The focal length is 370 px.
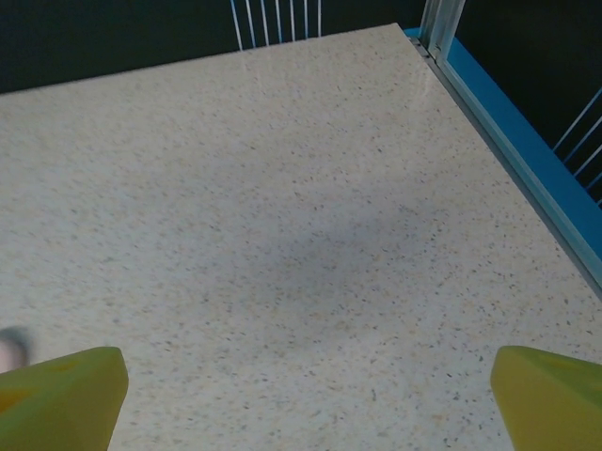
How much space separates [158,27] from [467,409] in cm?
51.6

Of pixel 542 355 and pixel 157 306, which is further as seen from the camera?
pixel 157 306

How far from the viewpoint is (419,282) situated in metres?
0.31

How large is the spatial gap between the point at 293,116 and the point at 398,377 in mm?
296

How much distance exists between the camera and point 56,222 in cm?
35.6

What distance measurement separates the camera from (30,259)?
334mm

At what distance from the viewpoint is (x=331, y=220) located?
34.6 cm

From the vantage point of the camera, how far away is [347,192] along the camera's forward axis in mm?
363

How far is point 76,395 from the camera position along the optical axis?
0.249ft

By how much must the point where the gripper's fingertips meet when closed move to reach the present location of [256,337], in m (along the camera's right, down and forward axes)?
(-0.038, 0.051, 0.197)

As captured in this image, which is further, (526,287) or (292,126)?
(292,126)

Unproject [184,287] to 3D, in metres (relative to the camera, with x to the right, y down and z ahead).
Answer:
(-0.101, 0.049, 0.315)

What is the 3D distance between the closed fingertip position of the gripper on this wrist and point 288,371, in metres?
0.20

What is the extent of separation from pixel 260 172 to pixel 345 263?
13.4 centimetres

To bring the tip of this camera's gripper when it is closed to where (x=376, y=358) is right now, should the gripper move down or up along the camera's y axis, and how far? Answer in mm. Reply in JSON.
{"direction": "down", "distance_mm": 63}

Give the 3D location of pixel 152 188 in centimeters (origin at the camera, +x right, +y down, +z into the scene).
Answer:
(-15.2, -4.2, 37.4)

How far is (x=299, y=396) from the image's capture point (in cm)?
26.6

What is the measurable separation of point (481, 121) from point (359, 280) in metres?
0.26

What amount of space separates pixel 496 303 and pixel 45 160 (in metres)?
0.47

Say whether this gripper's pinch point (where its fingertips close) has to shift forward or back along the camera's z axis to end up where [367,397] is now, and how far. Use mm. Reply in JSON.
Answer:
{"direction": "forward", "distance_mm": 170}

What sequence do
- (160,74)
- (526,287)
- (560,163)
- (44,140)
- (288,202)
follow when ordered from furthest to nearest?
(160,74) > (44,140) > (560,163) > (288,202) > (526,287)

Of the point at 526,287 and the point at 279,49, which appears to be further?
the point at 279,49

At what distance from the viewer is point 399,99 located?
43.4 cm

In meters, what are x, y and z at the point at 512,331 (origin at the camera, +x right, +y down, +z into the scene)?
(0.164, 0.080, 0.285)

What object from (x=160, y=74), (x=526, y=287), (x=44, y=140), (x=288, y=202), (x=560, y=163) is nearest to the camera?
(x=526, y=287)

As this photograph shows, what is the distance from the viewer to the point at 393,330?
0.948 feet

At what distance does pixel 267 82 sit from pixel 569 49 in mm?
319
